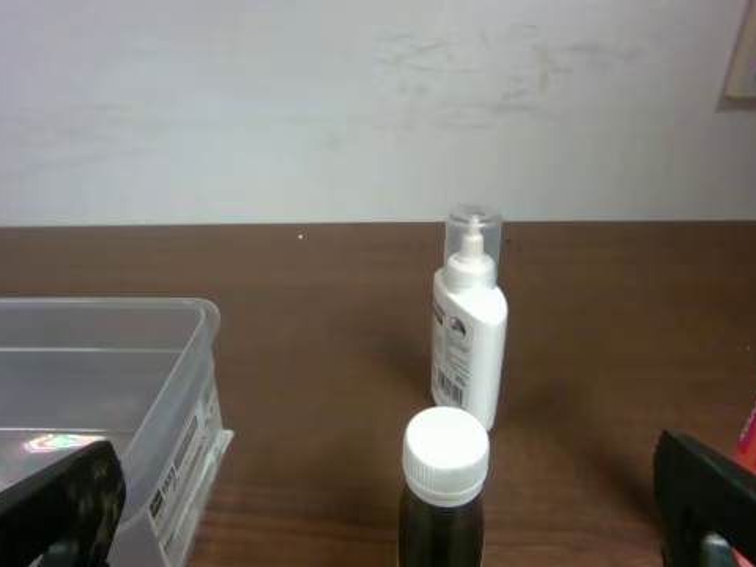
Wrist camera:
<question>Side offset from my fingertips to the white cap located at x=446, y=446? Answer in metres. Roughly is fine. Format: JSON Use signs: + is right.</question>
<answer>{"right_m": 0.03}</answer>
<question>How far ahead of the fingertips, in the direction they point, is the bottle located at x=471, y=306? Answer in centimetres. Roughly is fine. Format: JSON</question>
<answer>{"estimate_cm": 18}</answer>
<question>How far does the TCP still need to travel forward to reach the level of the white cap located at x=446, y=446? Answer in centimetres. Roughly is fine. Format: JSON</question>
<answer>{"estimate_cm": 7}</answer>
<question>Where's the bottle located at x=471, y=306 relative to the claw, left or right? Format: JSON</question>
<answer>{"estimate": "right"}</answer>
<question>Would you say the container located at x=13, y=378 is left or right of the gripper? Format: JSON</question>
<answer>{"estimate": "left"}</answer>
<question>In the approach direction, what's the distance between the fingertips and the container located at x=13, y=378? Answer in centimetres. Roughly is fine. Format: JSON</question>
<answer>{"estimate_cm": 19}</answer>
